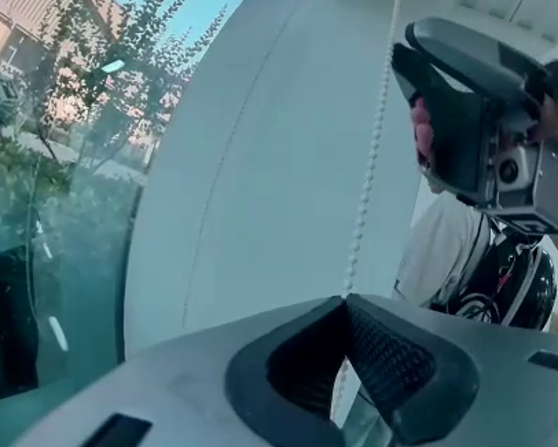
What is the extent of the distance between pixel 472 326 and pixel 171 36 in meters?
3.49

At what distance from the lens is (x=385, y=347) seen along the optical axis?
2.66 inches

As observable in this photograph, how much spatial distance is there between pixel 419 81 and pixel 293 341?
173mm

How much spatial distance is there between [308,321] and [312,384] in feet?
0.11

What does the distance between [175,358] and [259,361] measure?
28 millimetres

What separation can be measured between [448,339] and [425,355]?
1.0 centimetres

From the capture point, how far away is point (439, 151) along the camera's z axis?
4.51 inches

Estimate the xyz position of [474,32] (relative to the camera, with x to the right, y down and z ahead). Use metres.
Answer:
(0.109, -0.114, 0.055)

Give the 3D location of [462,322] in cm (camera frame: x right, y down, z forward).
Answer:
(6.4, 4.0, 5.5)

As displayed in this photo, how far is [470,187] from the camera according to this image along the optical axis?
0.363ft

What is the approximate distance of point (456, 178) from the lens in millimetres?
114

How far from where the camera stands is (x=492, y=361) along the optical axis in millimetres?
34

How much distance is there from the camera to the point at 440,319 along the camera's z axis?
62 mm

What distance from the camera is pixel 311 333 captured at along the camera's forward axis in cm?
7.8

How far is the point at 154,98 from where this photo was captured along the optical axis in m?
2.15

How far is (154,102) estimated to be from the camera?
215.6cm

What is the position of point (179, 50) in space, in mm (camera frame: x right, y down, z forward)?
(-1374, -2039, 2052)
